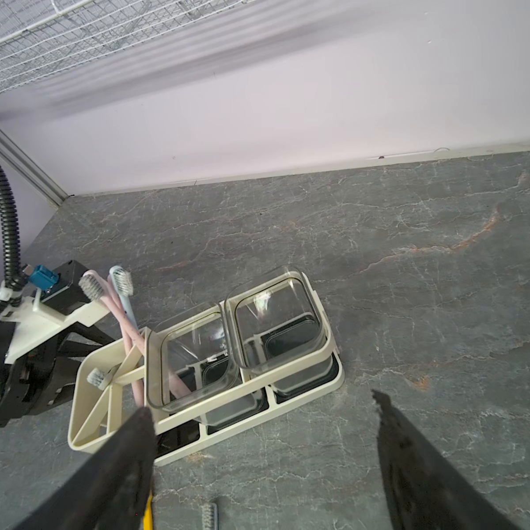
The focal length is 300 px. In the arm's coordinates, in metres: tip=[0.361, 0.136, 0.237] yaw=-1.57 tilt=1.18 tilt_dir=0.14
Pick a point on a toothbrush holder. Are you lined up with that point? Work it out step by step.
Toothbrush holder: pixel (94, 422)
Going straight down, the gripper lands at: (348, 489)
Gap right in the picture ≈ -0.199 m
Gap up in the picture ≈ 0.038 m
Picture right, in the arm's axes = (cos(yaw), sin(yaw)) = (cos(-1.57), sin(-1.57)) = (0.001, -1.000)
Picture up, in the arm's axes = (-sin(yaw), cos(yaw)) = (1.000, 0.001)
Move = gap right * picture right + gap up * picture up = -0.199 * (0.001, -1.000) + 0.038 * (1.000, 0.001) = (0.038, 0.199) m
New position = tip + move = (0.361, 0.136) + (0.038, 0.199) = (0.399, 0.335) m
Length of the move = sqrt(0.038^2 + 0.199^2) = 0.203 m
Lined up (within 0.02 m)? 0.203 >= 0.02, so no
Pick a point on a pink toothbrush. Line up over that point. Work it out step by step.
Pink toothbrush: pixel (132, 333)
Going straight down, the gripper lands at: (348, 489)
Gap right in the picture ≈ -0.158 m
Gap up in the picture ≈ 0.098 m
Picture right, in the arm's axes = (cos(yaw), sin(yaw)) = (cos(-1.57), sin(-1.57)) = (0.001, -1.000)
Picture up, in the arm's axes = (-sin(yaw), cos(yaw)) = (1.000, 0.001)
Move = gap right * picture right + gap up * picture up = -0.158 * (0.001, -1.000) + 0.098 * (1.000, 0.001) = (0.098, 0.158) m
New position = tip + move = (0.361, 0.136) + (0.098, 0.158) = (0.459, 0.294) m
Length of the move = sqrt(0.098^2 + 0.158^2) = 0.186 m
Lined up already (within 0.02 m)? 0.186 >= 0.02, so no
